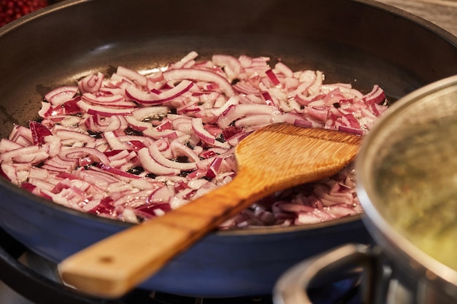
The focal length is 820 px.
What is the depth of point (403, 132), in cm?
50.5
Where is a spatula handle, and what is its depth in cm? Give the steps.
Location: (151, 243)
Edge pixels: (72, 285), (253, 189)
Apparent size = sqrt((253 - 72)**2 + (285 - 189)**2) = 205 px
Actual size ~ 11.3 cm
Distance = focal length * actual size / apparent size = 820 * 11.3 / 205 = 45.2 cm
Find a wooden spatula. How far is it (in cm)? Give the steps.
Location: (208, 211)
Edge pixels: (72, 285), (359, 136)
Apparent size = sqrt((359 - 72)**2 + (285 - 136)**2) = 323 px
Actual size ~ 20.1 cm
Distance = focal length * actual size / apparent size = 820 * 20.1 / 323 = 51.0 cm
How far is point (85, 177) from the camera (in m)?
0.70
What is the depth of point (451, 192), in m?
0.50
